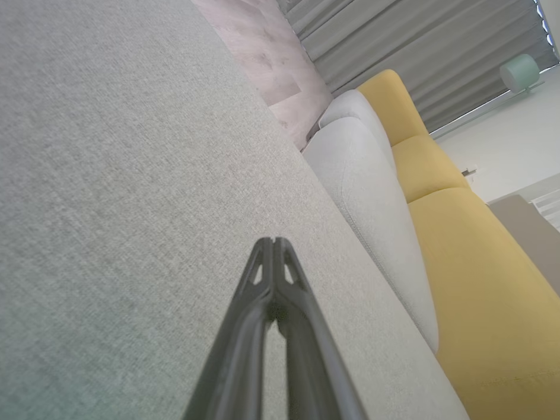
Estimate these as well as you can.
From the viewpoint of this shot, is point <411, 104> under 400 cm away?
Yes.
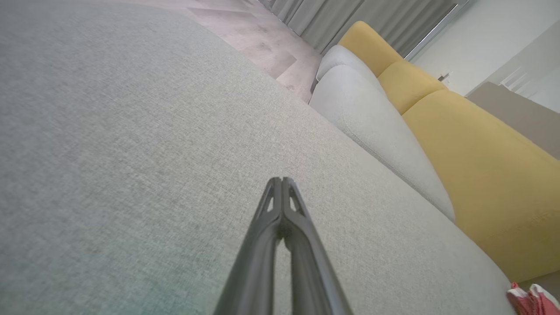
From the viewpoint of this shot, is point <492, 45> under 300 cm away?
Yes.
